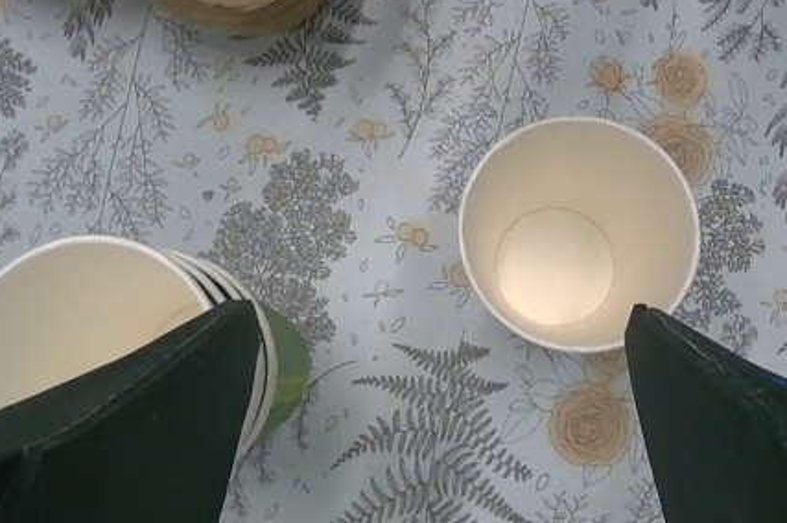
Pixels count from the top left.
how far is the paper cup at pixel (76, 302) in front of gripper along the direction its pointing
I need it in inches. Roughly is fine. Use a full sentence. Along the gripper's pointing direction, the paper cup at pixel (76, 302) lies ahead of the fingertips by 2 in.
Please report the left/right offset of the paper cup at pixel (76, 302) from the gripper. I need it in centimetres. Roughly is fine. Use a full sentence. The TCP must translate sideways to align with the paper cup at pixel (76, 302), by 12 cm left.
